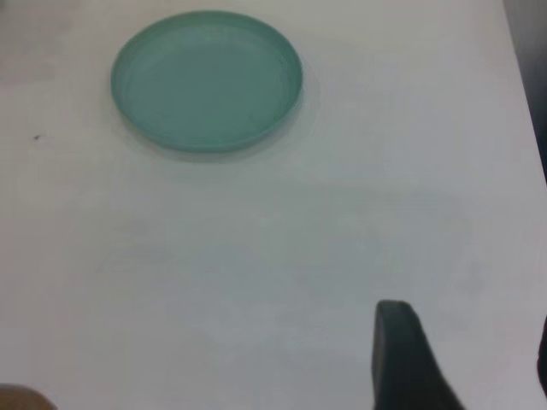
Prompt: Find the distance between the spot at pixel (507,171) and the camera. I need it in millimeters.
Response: 523 mm

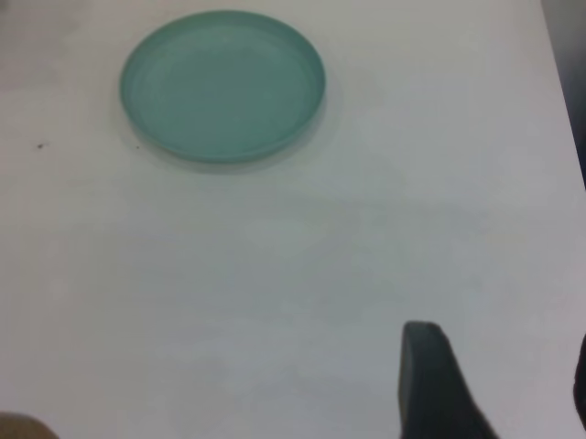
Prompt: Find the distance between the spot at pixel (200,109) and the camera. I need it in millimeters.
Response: 562 mm

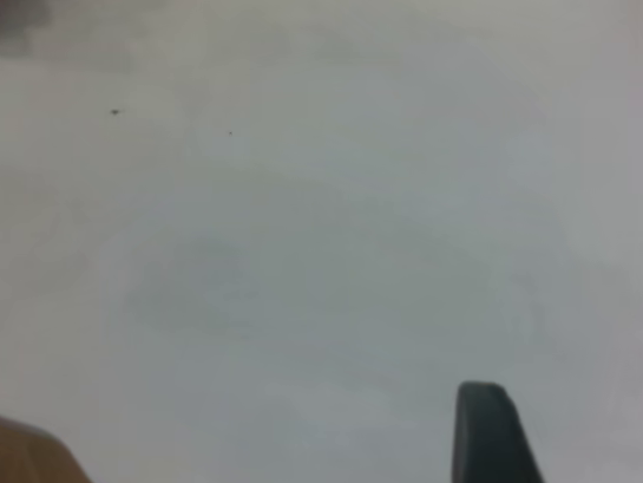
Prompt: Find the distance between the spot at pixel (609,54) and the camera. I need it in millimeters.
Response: 619 mm

